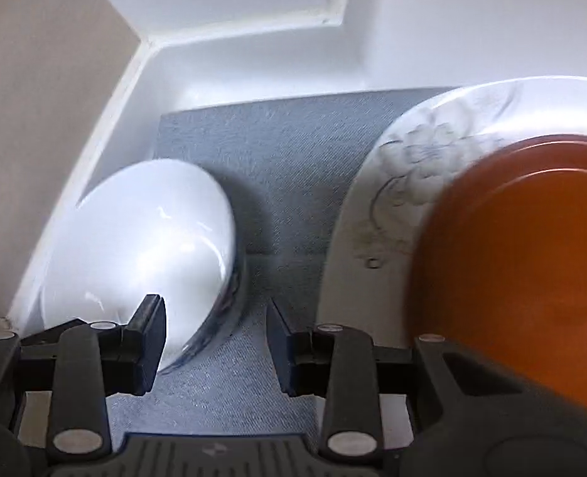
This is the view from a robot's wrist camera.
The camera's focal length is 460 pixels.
How far is the white flowered plate near (421, 151) beyond the brown plate near (565, 283) as seen from the camera? Give it in cm. Digits only.

3.2

In this picture, how far from the camera is the spot at pixel (413, 195)? Give it in cm. Digits only.

22.2

For my depth test, please say which of the spot at pixel (118, 160) and the spot at pixel (463, 183) is the farther object.

spot at pixel (118, 160)

Distance between the white flowered plate near (421, 151) and the mat near (283, 145) please
Give it in cm. Digits only.

9.1

Give an estimate of the distance between the brown plate near (565, 283) and the spot at pixel (358, 288). Give it in cm. Digits only.

9.9

Which one's nearer, the spot at pixel (358, 288) or the spot at pixel (578, 12)?

spot at pixel (358, 288)

